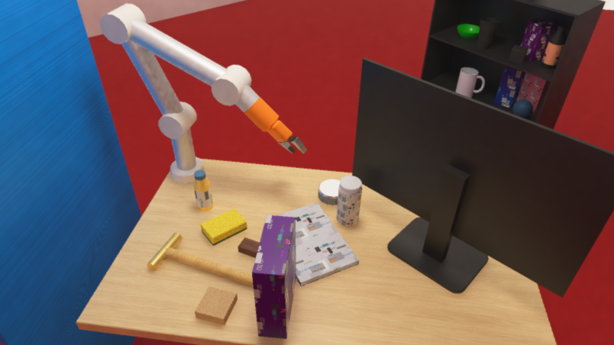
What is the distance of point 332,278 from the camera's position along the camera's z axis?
110.0 cm

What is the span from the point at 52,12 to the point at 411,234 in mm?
1070

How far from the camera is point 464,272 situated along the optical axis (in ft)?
3.626

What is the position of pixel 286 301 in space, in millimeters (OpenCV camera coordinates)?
(-40, 260, 914)

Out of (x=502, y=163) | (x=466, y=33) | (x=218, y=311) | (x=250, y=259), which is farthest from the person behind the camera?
(x=466, y=33)

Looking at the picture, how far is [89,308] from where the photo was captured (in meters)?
1.032

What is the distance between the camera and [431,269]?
1110 millimetres

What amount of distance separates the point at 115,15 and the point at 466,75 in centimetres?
131.2

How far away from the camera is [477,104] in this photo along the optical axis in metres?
0.886

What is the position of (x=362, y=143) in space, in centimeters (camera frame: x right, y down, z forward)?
(14.5, -7.6, 116.8)

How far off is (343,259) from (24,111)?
0.834 meters

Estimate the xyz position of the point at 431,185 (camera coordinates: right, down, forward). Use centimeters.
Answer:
(29.8, 3.2, 106.7)

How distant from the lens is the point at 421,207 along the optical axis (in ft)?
3.681

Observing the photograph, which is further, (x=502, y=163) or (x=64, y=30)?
(x=64, y=30)

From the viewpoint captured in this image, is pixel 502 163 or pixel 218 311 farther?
pixel 218 311

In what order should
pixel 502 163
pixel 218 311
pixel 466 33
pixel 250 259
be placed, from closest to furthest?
pixel 502 163
pixel 218 311
pixel 250 259
pixel 466 33

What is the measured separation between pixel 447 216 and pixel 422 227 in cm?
19.3

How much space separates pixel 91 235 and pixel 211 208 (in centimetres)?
40.8

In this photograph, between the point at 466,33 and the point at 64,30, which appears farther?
the point at 466,33

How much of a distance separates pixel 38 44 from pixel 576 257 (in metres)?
1.285

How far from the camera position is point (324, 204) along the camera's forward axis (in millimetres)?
1308

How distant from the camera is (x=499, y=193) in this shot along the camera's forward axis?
94.3 cm

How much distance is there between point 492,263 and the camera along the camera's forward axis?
1139 millimetres
